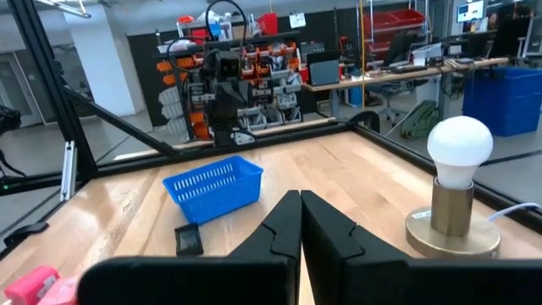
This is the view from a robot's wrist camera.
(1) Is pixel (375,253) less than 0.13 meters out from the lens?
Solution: yes
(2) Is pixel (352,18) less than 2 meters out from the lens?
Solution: no
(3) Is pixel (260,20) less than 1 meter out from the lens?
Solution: no
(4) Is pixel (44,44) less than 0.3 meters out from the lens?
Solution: no
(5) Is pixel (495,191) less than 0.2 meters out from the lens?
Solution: no
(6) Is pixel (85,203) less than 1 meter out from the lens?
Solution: yes
